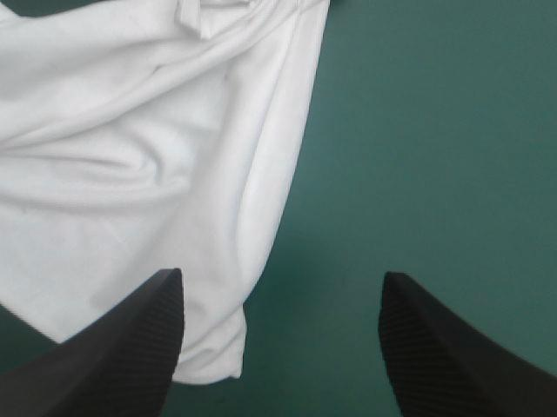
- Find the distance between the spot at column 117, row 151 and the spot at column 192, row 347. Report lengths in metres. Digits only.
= 0.130
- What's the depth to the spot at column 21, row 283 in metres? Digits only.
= 0.261
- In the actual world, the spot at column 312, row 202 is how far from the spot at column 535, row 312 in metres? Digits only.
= 0.156
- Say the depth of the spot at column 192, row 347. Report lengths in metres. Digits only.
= 0.262
